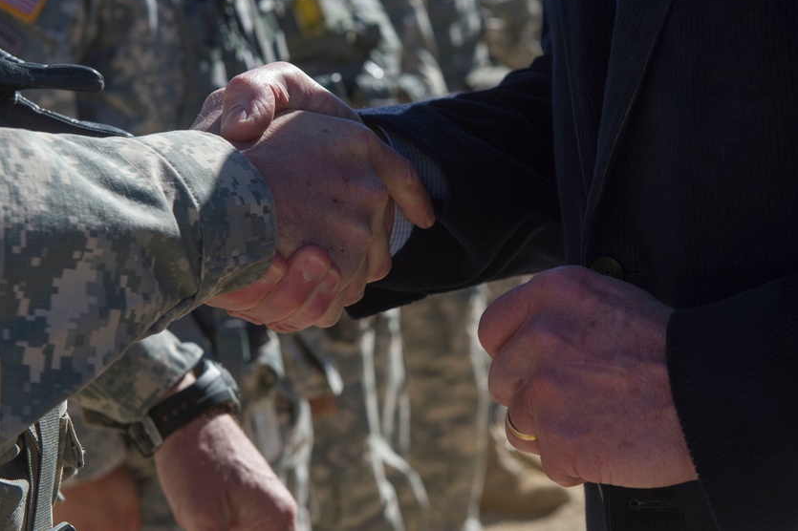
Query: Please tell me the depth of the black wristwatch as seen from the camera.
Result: about 45.7 inches
